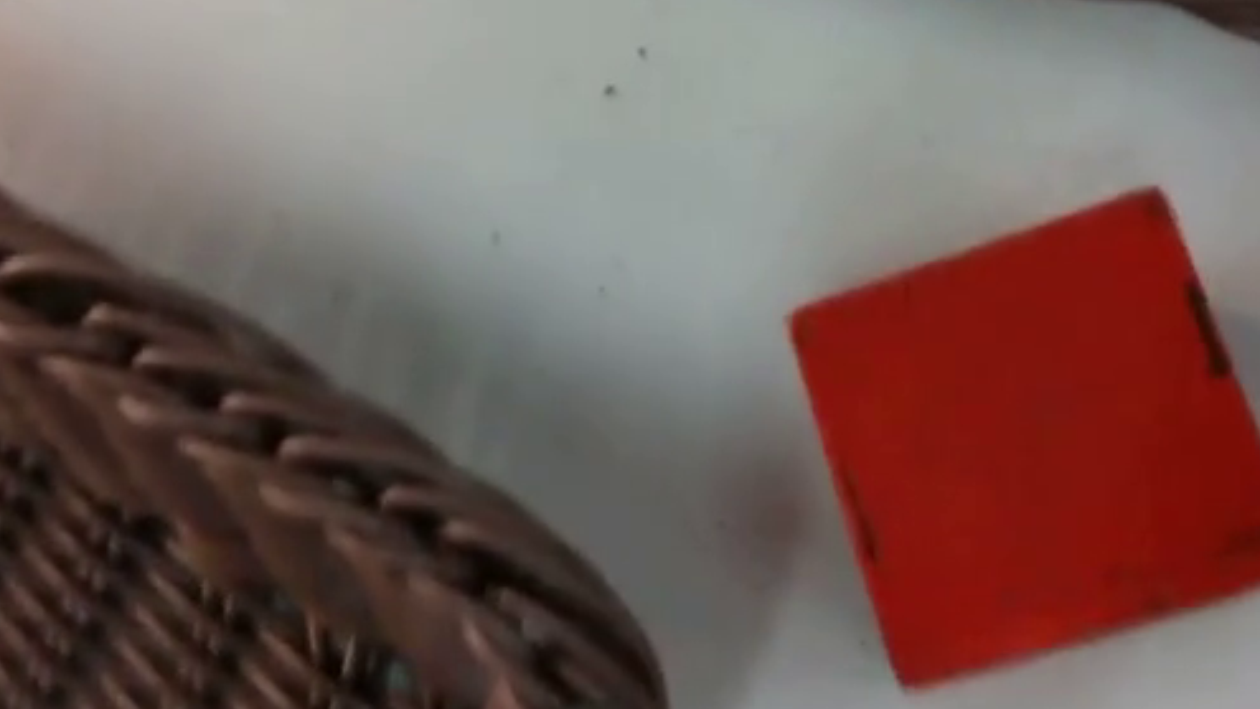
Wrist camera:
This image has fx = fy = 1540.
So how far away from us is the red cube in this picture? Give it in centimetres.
18.5

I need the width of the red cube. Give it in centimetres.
4.8

